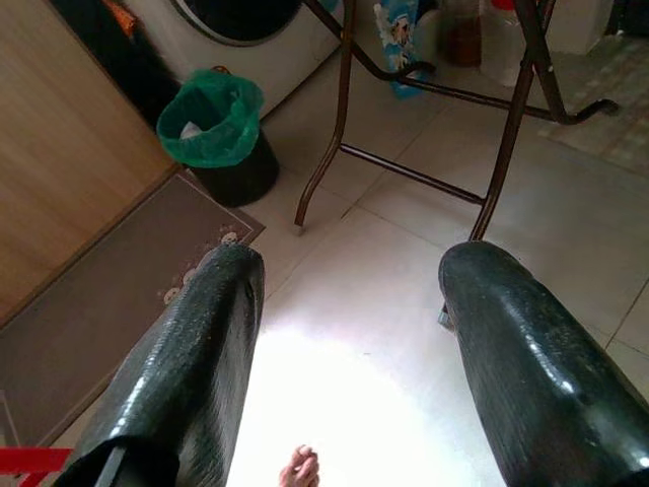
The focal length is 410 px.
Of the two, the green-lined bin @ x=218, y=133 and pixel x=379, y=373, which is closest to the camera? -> Pixel x=379, y=373.
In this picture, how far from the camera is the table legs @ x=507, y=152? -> 70.7 centimeters.
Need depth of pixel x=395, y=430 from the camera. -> 69.1 centimeters.
